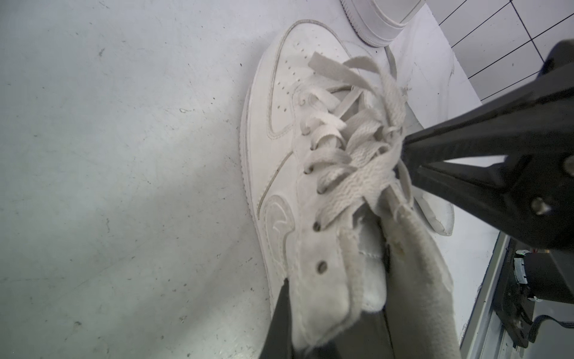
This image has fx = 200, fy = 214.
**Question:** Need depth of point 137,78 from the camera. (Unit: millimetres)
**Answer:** approx. 141 mm

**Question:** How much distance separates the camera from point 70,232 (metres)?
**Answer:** approx. 0.110 m

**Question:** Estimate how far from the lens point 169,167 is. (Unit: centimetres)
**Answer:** approx. 13.8 cm

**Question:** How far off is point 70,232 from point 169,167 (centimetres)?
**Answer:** approx. 5.8 cm

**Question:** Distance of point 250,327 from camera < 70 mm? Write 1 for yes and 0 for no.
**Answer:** 0

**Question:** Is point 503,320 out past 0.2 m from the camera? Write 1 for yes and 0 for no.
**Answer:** 1

